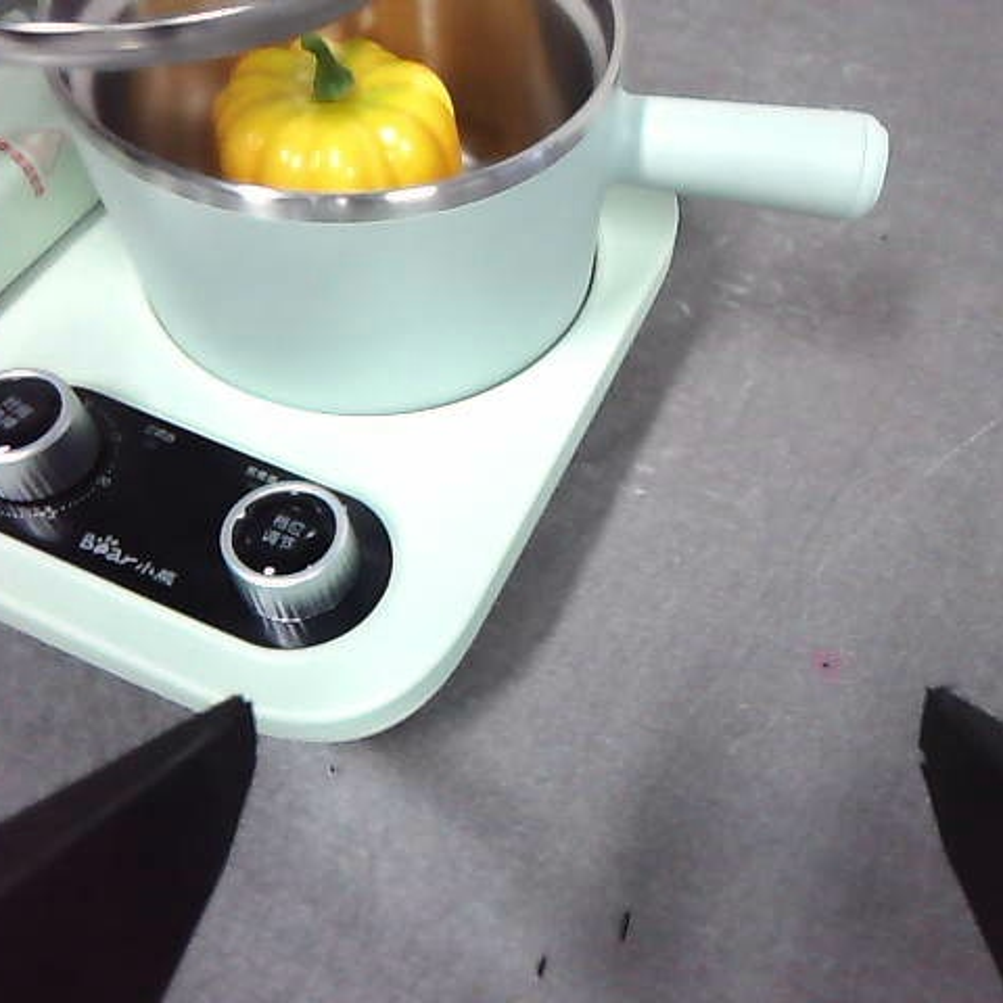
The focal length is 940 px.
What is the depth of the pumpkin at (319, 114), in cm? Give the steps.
Real size: about 7.4 cm
Edge pixels: (214, 114), (454, 114)
Size in the image = 454 - 214 = 240 px
Depth = focal length * real size / size in the image = 940 * 7.4 / 240 = 29.0 cm
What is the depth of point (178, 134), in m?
0.296
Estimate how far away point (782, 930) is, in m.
0.278
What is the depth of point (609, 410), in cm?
37.6
